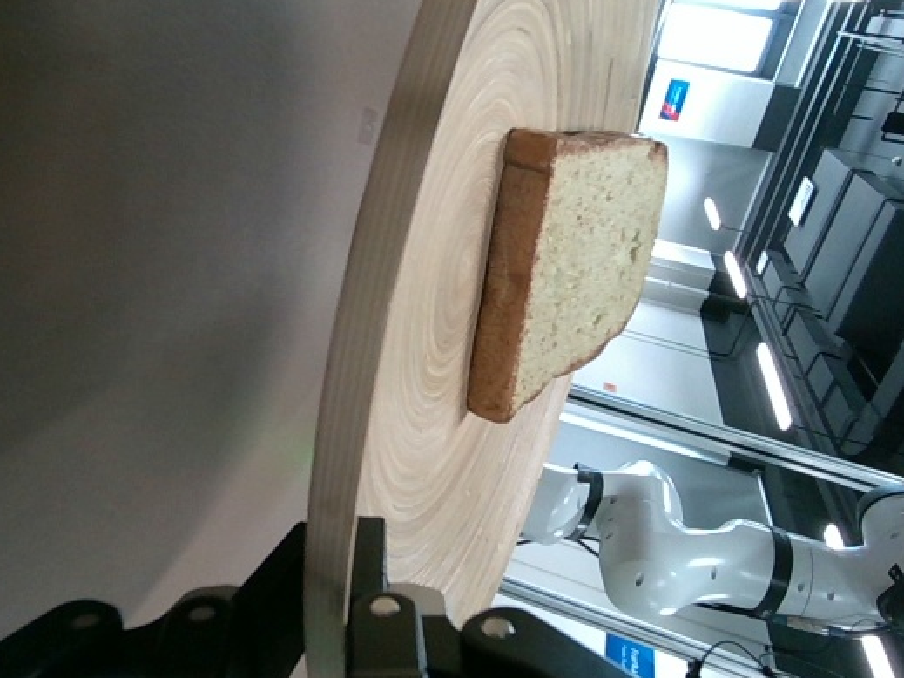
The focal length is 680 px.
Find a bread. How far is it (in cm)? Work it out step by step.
Pixel: (580, 197)
Edges: (551, 379), (590, 132)
Apparent span = √((590 - 551)² + (379 - 132)²) = 250 px
Real span ≈ 8.9 cm
Depth = focal length × real span / apparent span = 680 × 8.9 / 250 = 24.2 cm
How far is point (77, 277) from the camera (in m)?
0.209
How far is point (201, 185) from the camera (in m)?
0.265
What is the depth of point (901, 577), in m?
0.804
